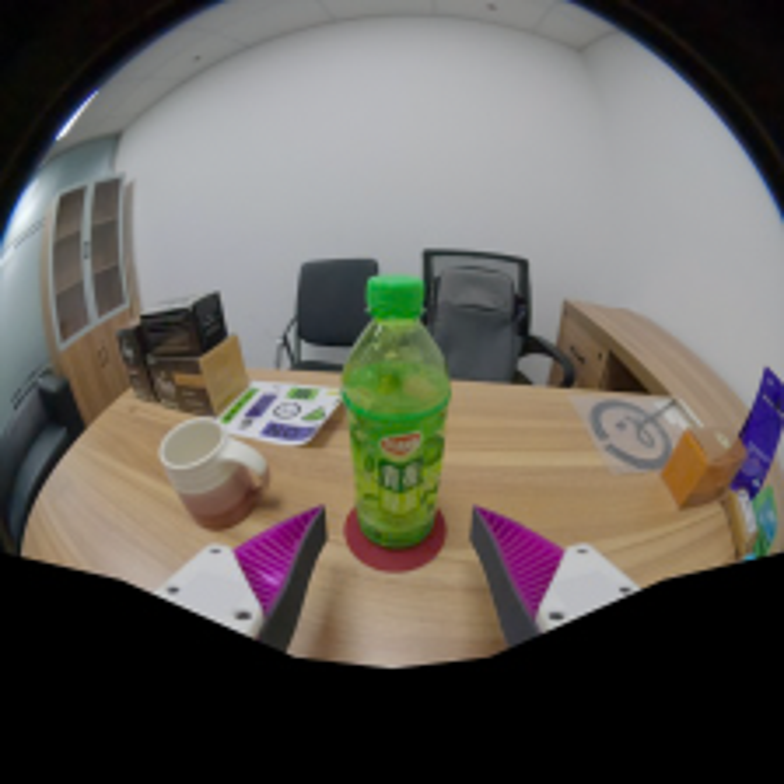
Operator: Grasp planning: width of the green bottle seen at (397, 379) in metres? Tell me briefly.
Robot: 0.051 metres or so.
Operator: Along the viewing direction, how far away is the green bottle seen at (397, 379) in metres? Tell me briefly.
Robot: Close to 0.153 metres.
